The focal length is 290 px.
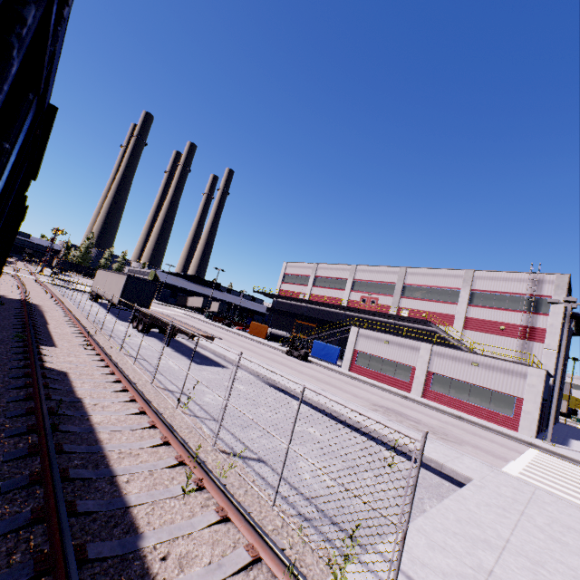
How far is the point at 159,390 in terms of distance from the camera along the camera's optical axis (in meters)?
9.18

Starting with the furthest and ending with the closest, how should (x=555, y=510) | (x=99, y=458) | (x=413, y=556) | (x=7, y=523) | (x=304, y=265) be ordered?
(x=304, y=265) > (x=555, y=510) > (x=99, y=458) > (x=413, y=556) > (x=7, y=523)

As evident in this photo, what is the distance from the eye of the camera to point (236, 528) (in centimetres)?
413

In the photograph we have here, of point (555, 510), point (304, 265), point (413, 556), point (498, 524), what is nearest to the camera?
point (413, 556)

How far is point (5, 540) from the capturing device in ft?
10.1

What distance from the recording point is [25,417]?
17.9 ft

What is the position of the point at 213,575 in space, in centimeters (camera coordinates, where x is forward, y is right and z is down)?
(330, -87, 325)

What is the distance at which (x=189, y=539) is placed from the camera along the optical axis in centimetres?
374

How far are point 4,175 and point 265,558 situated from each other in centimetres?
542

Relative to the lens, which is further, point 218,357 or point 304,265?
point 304,265

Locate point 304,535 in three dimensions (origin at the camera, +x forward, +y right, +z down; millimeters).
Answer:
(4512, 219, 3814)

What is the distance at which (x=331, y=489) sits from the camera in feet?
22.0

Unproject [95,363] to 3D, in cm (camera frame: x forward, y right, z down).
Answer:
(980, -657, 250)

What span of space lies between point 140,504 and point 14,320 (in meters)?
13.4

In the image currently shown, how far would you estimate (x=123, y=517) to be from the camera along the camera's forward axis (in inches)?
149

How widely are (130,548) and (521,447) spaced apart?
866 inches

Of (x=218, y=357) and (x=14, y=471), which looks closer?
(x=14, y=471)

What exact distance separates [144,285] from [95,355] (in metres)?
16.6

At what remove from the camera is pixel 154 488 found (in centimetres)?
453

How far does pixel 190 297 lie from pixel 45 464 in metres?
79.1

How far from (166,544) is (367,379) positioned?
90.1 feet

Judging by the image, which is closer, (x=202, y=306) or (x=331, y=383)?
(x=331, y=383)

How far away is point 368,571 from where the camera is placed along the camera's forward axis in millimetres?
3621
